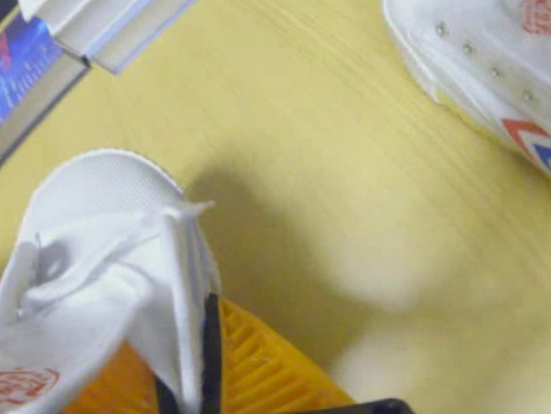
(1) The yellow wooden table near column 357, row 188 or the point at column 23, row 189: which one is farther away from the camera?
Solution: point at column 23, row 189
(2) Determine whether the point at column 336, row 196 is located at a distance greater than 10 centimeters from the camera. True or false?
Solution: True.
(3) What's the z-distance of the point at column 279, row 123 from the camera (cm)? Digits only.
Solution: 25.2
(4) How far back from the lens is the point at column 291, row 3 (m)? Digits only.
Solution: 0.272
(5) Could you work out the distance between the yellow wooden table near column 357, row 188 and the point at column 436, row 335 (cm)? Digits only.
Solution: 10.1
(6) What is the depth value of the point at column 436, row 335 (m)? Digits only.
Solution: 0.188
